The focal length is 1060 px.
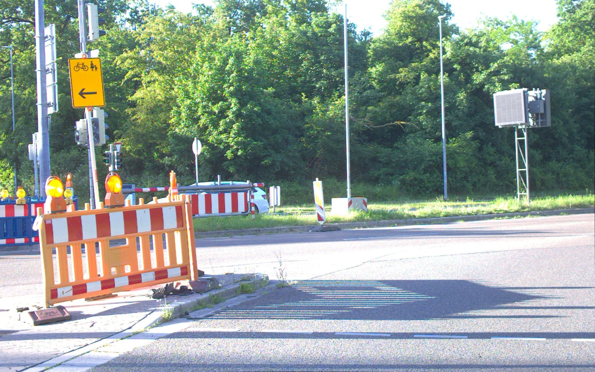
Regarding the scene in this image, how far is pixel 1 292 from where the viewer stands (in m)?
13.9

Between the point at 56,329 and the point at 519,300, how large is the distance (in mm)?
5346

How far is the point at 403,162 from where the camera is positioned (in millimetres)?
60838

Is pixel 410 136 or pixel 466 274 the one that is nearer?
pixel 466 274

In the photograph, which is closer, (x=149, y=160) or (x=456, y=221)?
(x=456, y=221)

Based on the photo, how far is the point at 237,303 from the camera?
39.5 ft

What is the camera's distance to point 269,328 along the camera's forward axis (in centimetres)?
1024

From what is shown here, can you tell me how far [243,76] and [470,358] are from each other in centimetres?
4692

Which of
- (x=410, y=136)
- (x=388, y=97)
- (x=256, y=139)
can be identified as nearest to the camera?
(x=256, y=139)

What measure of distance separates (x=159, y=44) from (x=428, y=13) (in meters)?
18.6

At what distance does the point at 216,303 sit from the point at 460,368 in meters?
4.00

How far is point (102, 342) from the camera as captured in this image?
940 centimetres

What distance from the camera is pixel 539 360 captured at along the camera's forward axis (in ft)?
28.4

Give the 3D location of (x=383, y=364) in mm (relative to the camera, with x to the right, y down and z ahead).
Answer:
(702, 1439, 8446)

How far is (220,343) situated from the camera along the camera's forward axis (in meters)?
9.34

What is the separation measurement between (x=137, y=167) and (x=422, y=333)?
173 feet

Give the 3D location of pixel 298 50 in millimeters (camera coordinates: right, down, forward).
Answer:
(186, -8217, 66458)

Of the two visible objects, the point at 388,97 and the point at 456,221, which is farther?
the point at 388,97

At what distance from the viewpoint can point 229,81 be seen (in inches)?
2200

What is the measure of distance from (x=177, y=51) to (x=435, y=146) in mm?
16303

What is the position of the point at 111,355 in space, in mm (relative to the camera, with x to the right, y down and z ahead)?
(-1532, 1427, 8814)

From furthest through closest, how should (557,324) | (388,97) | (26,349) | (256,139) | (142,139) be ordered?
1. (388,97)
2. (142,139)
3. (256,139)
4. (557,324)
5. (26,349)

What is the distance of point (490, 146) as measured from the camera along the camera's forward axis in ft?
217
